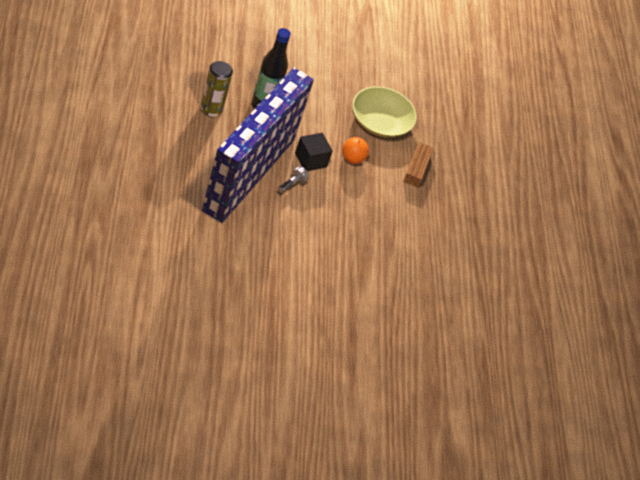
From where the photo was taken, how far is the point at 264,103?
269.3 cm

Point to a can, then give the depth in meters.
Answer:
(216, 88), 2.839 meters

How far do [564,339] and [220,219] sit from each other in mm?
786

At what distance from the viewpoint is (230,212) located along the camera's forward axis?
2.746m

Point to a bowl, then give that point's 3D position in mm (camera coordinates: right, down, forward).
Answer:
(384, 112), at (154, -305, 3048)

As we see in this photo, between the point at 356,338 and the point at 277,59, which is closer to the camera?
the point at 356,338

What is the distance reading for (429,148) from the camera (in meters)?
2.971

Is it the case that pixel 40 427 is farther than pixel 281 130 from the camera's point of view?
No

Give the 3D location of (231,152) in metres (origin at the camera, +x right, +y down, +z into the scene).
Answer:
(-0.180, -0.178, 2.588)

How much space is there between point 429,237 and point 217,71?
59.7 centimetres

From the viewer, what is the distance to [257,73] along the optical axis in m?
3.035

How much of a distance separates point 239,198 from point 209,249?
14.1cm

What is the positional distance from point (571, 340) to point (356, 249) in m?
0.505

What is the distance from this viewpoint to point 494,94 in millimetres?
3184

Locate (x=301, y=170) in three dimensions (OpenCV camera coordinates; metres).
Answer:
(-0.041, -0.154, 2.828)

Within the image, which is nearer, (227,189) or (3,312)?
(3,312)

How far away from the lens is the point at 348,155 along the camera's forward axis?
2894 mm

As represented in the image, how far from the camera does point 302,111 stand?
2.840 metres

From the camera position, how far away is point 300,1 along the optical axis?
3.227 m
